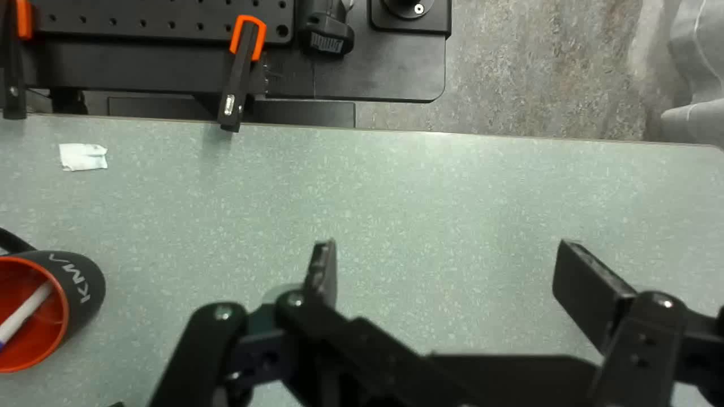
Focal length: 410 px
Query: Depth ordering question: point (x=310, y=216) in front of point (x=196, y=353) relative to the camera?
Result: No.
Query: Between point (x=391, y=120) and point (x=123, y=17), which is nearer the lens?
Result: Point (x=123, y=17).
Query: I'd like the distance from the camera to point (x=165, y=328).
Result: 41.4 centimetres.
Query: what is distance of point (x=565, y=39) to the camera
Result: 133.9 centimetres.
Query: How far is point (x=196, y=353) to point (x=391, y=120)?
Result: 120.7 centimetres.
